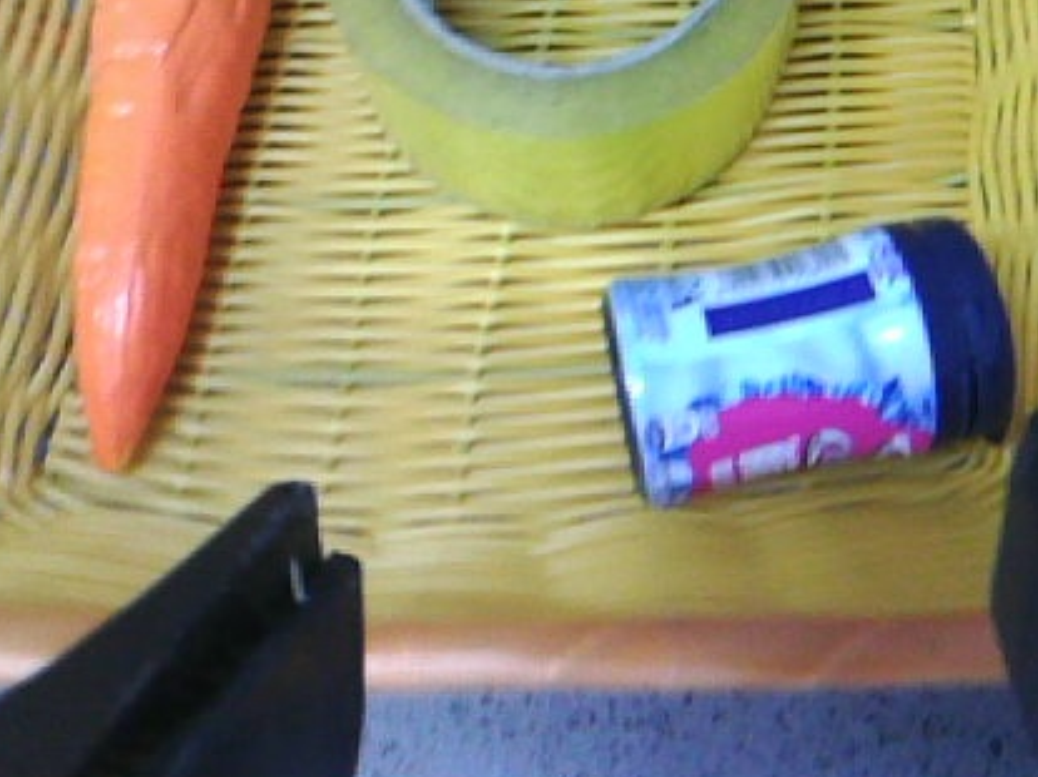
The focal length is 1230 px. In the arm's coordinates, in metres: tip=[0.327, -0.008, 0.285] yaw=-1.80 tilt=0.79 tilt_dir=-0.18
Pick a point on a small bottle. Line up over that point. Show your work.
Small bottle: pixel (861, 347)
Going straight down, the gripper lands at: (709, 667)
Offset right in the image ≈ 0.031 m
Offset up in the image ≈ 0.060 m
Image right, in the arm's axes = (cos(yaw), sin(yaw)) = (cos(-1.80), sin(-1.80)) = (-0.227, -0.974)
Image up, in the arm's axes = (-sin(yaw), cos(yaw)) = (0.974, -0.227)
Move = offset right × image right + offset up × image up = 0.031 × (-0.227, -0.974) + 0.060 × (0.974, -0.227) = (0.051, -0.044) m
Target = tip + move = (0.327, -0.008) + (0.051, -0.044) = (0.378, -0.052) m
Distance to move = √(0.051² + (-0.044)²) = 0.067 m
Lined up before moving (within 0.02 m)? 0.067 ≥ 0.02, so no
